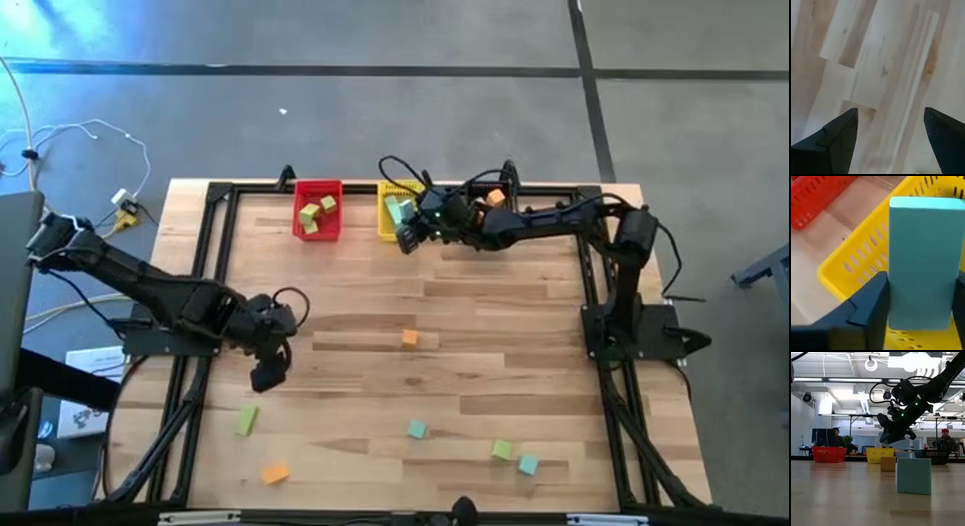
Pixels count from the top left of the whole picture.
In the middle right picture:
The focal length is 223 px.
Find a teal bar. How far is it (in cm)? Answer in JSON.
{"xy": [928, 248], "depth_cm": 8.7}
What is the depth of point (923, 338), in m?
0.170
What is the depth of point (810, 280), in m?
0.213
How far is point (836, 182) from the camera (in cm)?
24.9
